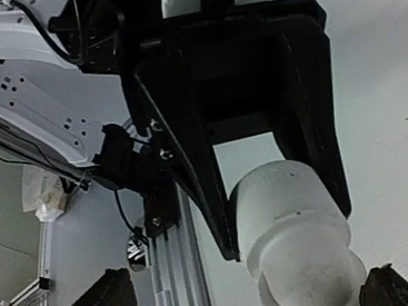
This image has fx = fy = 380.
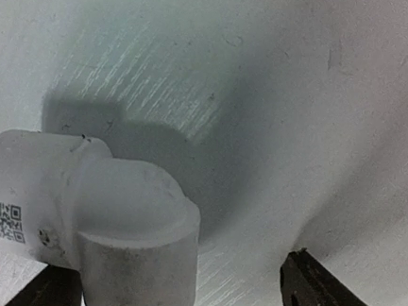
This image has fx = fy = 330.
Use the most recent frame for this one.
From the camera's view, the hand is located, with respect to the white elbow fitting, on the right.
